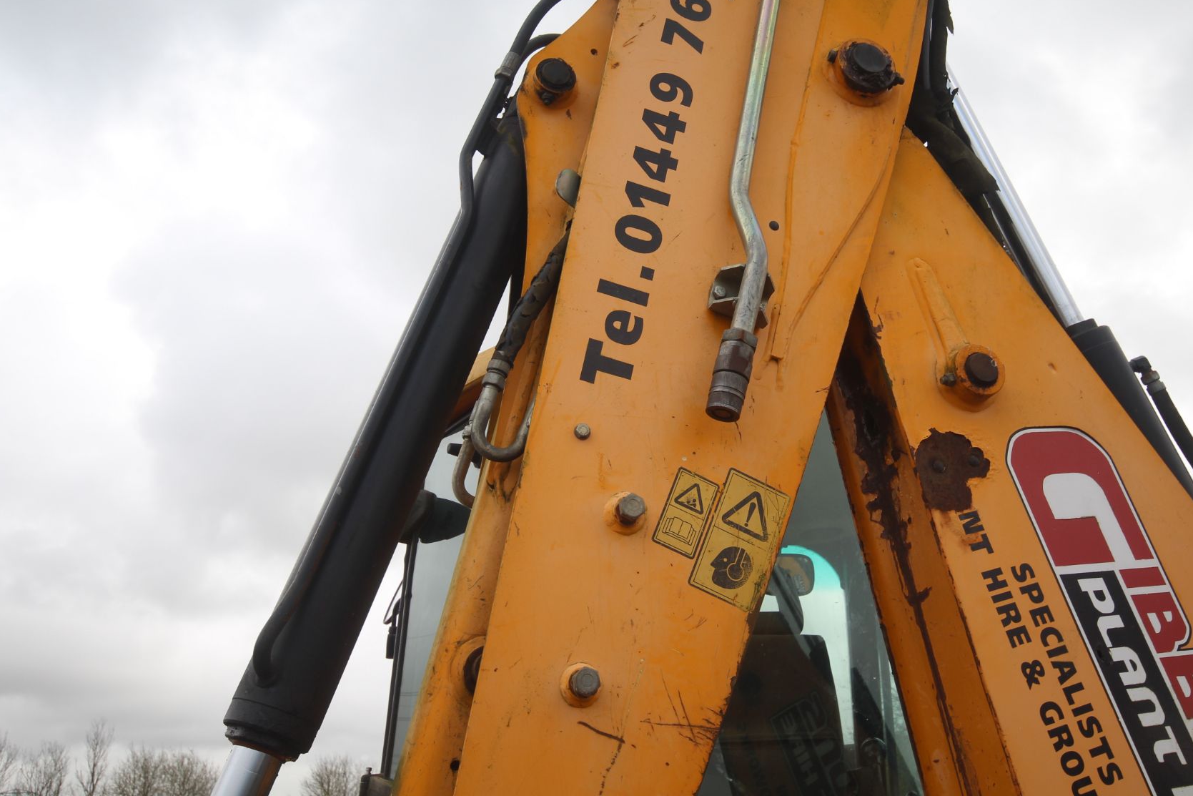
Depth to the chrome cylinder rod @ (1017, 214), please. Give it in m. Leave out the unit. 2.00
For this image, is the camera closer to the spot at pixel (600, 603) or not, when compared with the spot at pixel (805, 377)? Yes.
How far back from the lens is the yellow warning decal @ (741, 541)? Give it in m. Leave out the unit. 1.37
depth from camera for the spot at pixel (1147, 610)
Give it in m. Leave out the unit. 1.46
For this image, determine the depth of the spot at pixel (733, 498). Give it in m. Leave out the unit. 1.39
